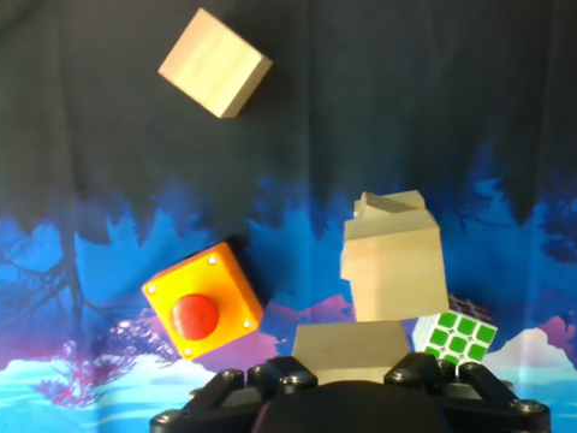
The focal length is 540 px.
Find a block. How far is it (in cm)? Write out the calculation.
Pixel: (214, 66)
Opposite edges: (191, 98), (237, 36)
Size in the image = sqrt((237 - 191)^2 + (98 - 36)^2) = 77 px
True size: about 6.2 cm
Depth = focal length * true size / size in the image = 540 * 6.2 / 77 = 43.5 cm
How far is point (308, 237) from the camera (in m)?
0.52
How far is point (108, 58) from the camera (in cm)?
48.7
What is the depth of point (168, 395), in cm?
55.2
